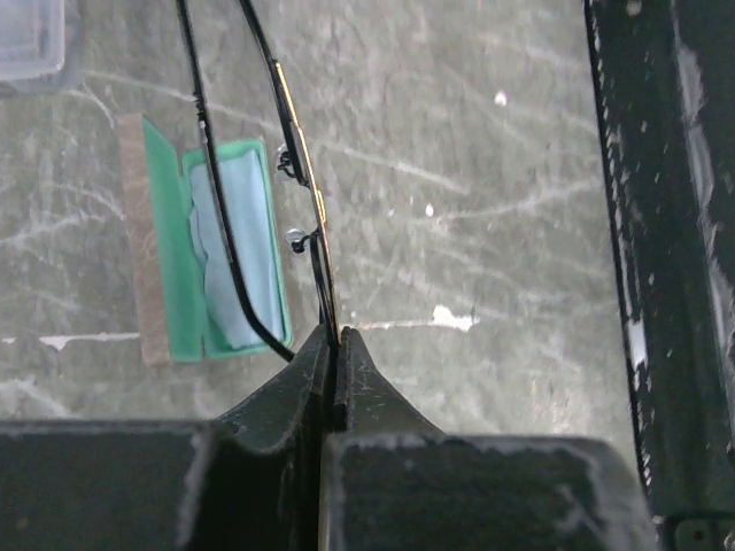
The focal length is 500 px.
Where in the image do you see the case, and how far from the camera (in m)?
(206,264), 0.354 m

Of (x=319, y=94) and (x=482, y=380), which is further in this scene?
(x=319, y=94)

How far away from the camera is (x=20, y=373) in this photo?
1.188 ft

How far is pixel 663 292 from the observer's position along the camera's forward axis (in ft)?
1.19

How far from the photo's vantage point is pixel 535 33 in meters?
0.40

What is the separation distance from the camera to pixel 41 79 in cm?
39.6

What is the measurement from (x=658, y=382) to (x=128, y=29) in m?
0.49

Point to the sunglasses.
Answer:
(300, 172)

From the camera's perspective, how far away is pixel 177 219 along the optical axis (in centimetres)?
33.6

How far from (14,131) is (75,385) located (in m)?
0.21

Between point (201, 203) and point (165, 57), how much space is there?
13.8cm

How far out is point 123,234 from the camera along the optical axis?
378 millimetres

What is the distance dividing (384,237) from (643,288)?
19.3cm

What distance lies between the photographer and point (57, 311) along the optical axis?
0.37 meters

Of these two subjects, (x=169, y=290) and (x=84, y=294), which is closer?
(x=169, y=290)

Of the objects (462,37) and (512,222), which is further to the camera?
(462,37)

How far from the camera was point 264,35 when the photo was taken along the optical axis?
1.317 ft

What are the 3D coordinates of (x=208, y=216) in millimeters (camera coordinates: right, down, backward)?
(-115, -43, -357)

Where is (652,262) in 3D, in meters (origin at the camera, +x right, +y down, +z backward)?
(0.210, -0.010, -0.365)
